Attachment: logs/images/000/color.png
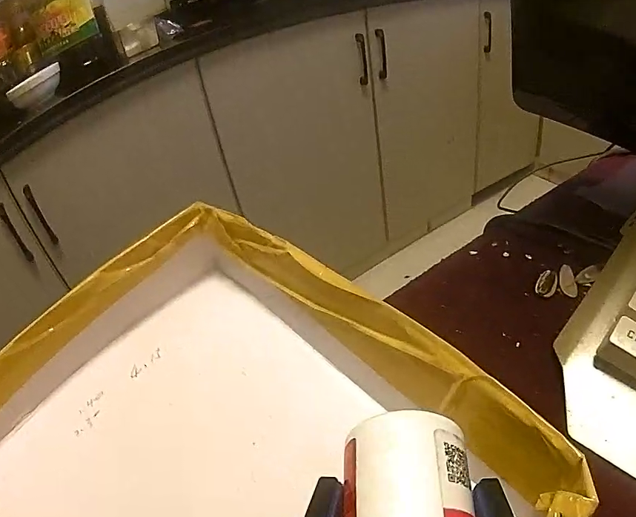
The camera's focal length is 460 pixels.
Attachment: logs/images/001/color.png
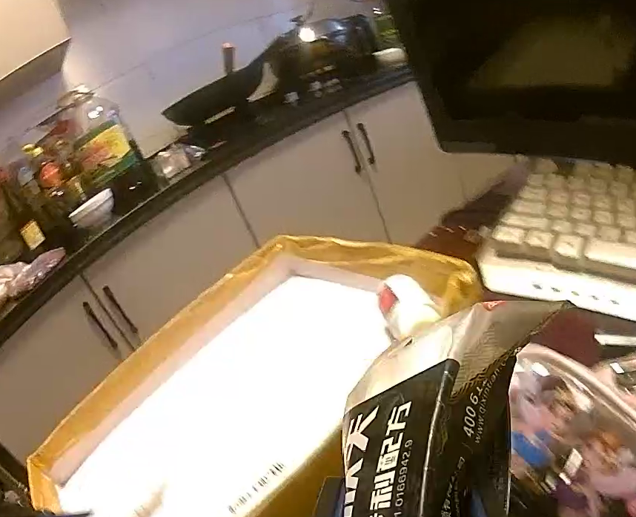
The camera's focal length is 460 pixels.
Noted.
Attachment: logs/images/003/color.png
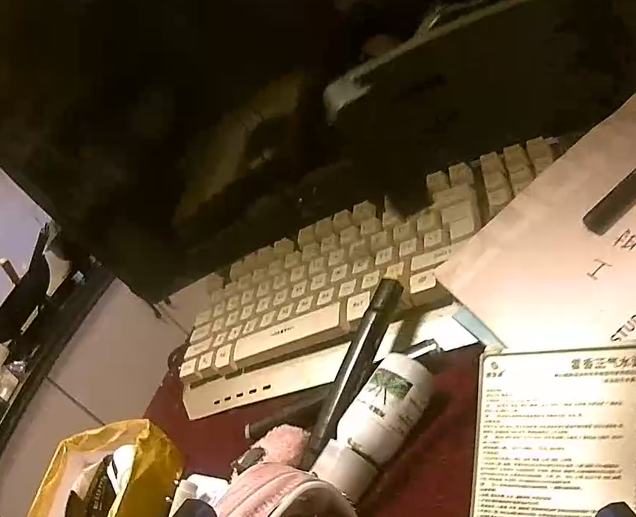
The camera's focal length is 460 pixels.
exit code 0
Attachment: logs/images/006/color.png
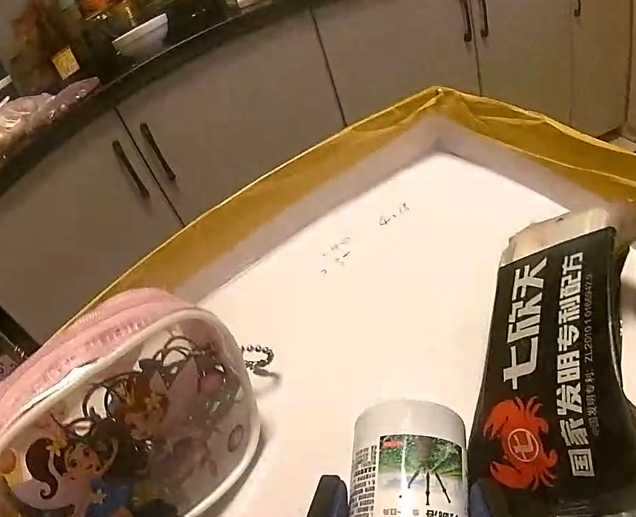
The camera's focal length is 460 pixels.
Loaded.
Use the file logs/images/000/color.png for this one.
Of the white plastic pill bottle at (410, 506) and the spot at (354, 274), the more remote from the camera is the spot at (354, 274).
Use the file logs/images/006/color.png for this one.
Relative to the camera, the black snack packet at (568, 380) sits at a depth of 0.100 meters.
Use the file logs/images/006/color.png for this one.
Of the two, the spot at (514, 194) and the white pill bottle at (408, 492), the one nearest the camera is the white pill bottle at (408, 492).
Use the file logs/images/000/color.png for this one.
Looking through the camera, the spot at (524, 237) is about 0.223 meters away.
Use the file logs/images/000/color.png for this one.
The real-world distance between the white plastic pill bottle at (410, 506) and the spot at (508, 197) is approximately 1.512 meters.
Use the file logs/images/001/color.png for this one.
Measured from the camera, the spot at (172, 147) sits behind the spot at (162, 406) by 0.743 meters.
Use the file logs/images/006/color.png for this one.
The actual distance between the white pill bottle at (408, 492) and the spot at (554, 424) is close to 0.041 meters.
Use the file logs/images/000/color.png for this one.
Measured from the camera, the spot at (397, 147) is 1.126 meters away.
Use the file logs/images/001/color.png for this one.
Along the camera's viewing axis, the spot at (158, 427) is 0.323 meters out.
